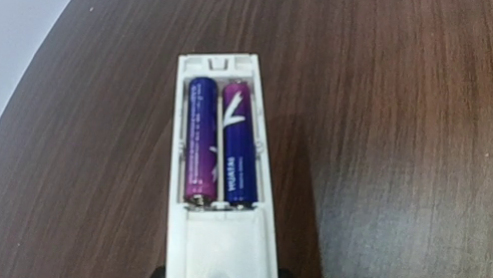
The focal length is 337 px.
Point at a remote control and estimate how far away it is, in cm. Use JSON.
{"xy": [221, 259], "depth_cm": 8.0}
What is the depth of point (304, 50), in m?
0.162
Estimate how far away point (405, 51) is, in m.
0.127
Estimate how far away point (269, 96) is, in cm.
16.0
